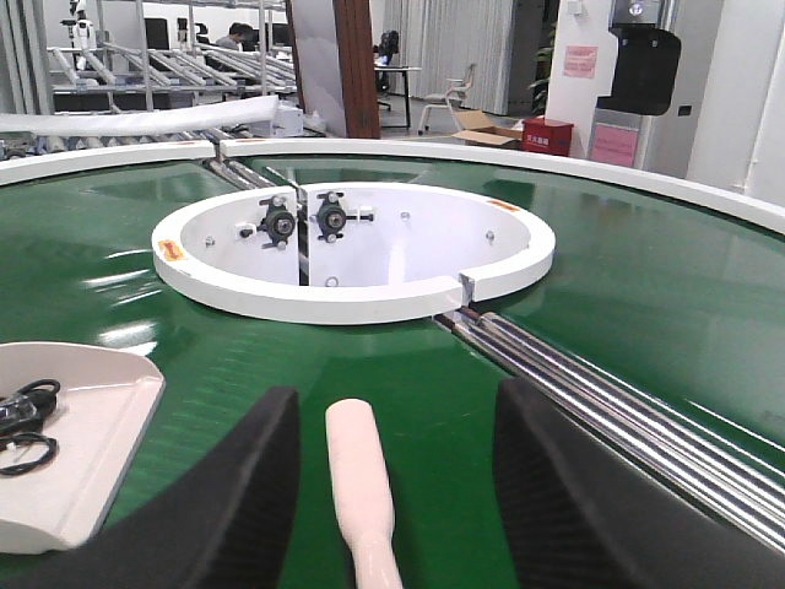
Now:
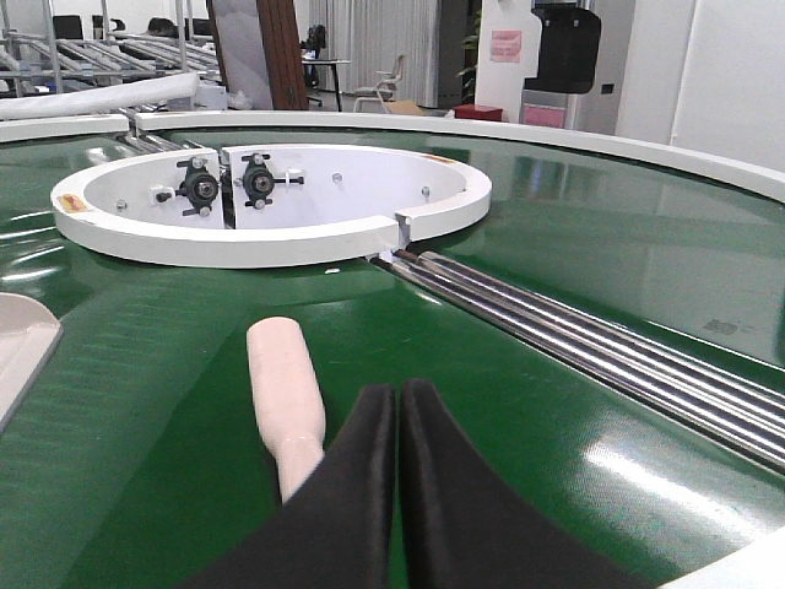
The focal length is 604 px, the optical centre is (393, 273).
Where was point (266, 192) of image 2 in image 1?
[338, 227]
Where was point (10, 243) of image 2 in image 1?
[113, 285]
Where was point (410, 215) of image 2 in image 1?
[474, 277]
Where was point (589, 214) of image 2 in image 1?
[652, 273]
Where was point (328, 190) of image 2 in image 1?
[396, 227]
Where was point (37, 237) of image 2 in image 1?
[137, 279]
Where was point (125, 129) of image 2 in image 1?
[211, 155]
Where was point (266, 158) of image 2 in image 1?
[340, 196]
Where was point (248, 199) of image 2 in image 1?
[321, 233]
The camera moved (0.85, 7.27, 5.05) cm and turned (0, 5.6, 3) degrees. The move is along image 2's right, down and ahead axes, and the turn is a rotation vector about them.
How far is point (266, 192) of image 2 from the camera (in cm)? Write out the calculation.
Match in image 1: (338, 227)
Lens distortion: small
Without the rotation = (338, 227) rotated by (0, -5.6, -3) degrees = (275, 231)
Shift in y = 231 - 192 = 39 px
Pixels from centre = 231 - 273 = -42 px
Depth = (focal length * move down - pixels from centre * move ahead) / shift = (604 * 7.27 - (-42) * 5.05) / 39 = (4391.08 - (-212.1)) / 39 = 4603.18 / 39 = 118.0 cm
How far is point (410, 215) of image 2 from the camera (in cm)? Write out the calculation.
Match in image 1: (474, 277)
Lens distortion: small
Without the rotation = (474, 277) rotated by (0, -5.6, -3) degrees = (415, 274)
Shift in y = 274 - 215 = 59 px
Pixels from centre = 274 - 273 = 1 px
Depth = (focal length * move down - pixels from centre * move ahead) / shift = (604 * 7.27 - 1 * 5.05) / 59 = (4391.08 - 5.05) / 59 = 4386.03 / 59 = 74.3 cm
